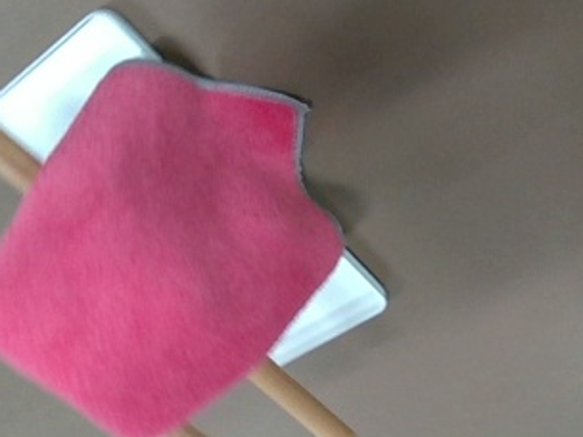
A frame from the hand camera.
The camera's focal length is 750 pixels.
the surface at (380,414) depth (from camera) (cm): 54.5
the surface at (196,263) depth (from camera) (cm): 34.2
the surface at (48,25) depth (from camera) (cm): 38.8
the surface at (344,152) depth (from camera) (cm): 41.3
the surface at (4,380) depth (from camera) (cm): 56.0
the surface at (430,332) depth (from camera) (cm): 49.0
